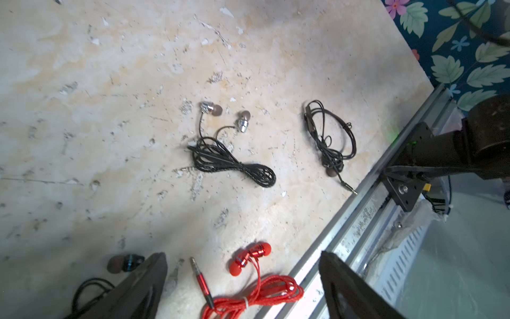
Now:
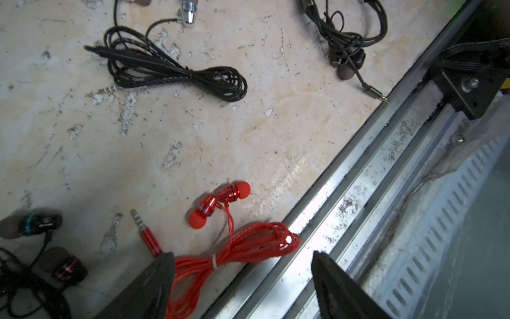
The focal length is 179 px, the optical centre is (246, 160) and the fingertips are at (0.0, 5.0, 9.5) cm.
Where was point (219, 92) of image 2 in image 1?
[257, 179]
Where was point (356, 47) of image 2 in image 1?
[339, 160]
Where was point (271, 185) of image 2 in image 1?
[282, 247]
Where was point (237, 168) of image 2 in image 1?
[261, 231]
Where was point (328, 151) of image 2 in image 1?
[319, 225]
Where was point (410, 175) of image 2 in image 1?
[370, 247]
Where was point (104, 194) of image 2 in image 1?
[174, 243]
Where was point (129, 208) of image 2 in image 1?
[189, 255]
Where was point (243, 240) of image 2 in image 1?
[265, 287]
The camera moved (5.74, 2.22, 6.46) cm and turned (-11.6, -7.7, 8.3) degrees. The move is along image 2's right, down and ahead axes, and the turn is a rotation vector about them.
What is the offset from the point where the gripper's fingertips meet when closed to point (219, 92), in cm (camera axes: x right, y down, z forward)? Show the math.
In image 1: (257, 179)
Lens distortion: small
Without the rotation = (257, 179) rotated by (11.6, 7.7, -8.3) degrees = (282, 139)
Shift in x = 282 − 219 = 63 px
Pixels from centre = 282 − 246 = 36 px
Depth = (focal length × move right − pixels from centre × move ahead) / shift = (179 × 5.74 − 36 × 6.46) / 63 = (1027.46 − 232.56) / 63 = 794.9 / 63 = 12.6 cm
Right of the camera ≈ -1.9 cm
Down from the camera ≈ -4.5 cm
From the fingertips = (right, down, depth) − fingertips = (-1.9, -4.5, 12.6) − (0.0, 5.0, 9.5) = (-1.9, -9.5, 3.1) cm
If I closed now, would that point be between the fingertips? no
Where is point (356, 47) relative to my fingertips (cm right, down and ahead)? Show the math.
In image 1: (339, 160)
Lens distortion: small, but non-square pixels can throw off triangulation
Depth by eye ≈ 15.1 cm
Right of the camera ≈ 9.4 cm
Down from the camera ≈ -8.9 cm
From the fingertips = (right, down, depth) − fingertips = (9.4, -8.9, 15.1) − (0.0, 5.0, 9.5) = (9.4, -13.9, 5.6) cm
If I closed now, would that point be between the fingertips? no
